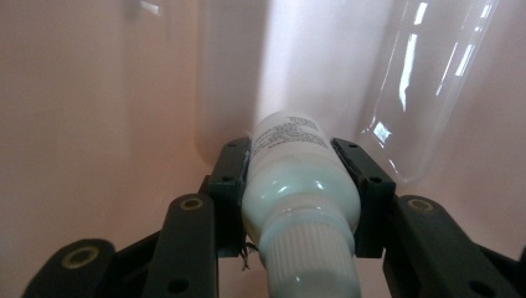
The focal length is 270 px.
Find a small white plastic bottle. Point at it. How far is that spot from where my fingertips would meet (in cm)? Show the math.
Where the fingertips would meet: at (283, 169), depth ~ 11.2 cm
Small white plastic bottle: at (300, 205), depth ~ 6.7 cm
Forward = object depth - fingertip depth = 6.7 - 11.2 = -4.5 cm
Right of the fingertips ~ 0.1 cm
Down from the fingertips ~ 0.6 cm
Total distance = sqrt(forward**2 + right**2 + down**2) = sqrt((-4.5)**2 + 0.1**2 + 0.6**2) = 4.5 cm
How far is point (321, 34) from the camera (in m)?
0.136
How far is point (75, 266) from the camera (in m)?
0.054
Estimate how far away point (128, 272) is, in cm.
6.6
